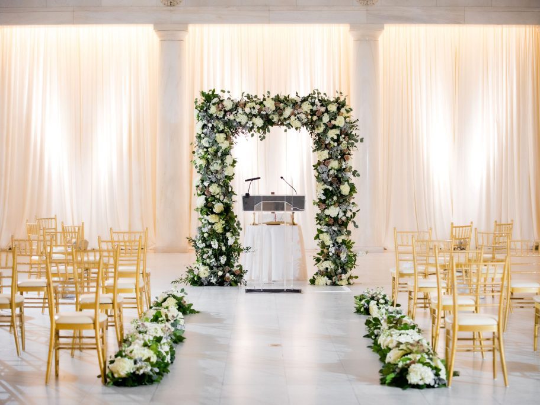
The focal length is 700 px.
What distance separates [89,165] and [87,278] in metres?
9.95

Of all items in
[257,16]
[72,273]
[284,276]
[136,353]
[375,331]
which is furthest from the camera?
[257,16]

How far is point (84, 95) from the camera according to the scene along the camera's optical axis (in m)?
16.2

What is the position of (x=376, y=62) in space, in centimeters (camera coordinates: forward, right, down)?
(1508, 230, -303)

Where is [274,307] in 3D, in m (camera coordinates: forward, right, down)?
(8.83, 0.06, 1.33)

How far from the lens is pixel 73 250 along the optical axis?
7.09 m

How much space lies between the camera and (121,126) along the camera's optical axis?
638 inches

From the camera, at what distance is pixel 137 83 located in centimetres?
1621

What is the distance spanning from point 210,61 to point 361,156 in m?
4.28

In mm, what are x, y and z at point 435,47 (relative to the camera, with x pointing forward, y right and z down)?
(16288, 3890, -3640)

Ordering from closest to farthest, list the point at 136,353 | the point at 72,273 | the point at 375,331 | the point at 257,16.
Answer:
the point at 136,353 → the point at 375,331 → the point at 72,273 → the point at 257,16

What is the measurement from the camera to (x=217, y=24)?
15.1m

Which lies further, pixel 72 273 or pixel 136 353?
pixel 72 273

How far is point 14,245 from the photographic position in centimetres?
695

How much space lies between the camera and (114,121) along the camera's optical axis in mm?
16195

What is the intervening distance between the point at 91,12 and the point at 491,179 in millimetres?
9716

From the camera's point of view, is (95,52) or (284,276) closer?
(284,276)

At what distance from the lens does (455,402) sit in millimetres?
5023

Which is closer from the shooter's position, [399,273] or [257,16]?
[399,273]

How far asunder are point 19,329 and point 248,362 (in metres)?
2.76

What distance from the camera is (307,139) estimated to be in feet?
53.3

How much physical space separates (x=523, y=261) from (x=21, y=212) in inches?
432

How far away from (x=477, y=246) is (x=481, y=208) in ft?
28.3
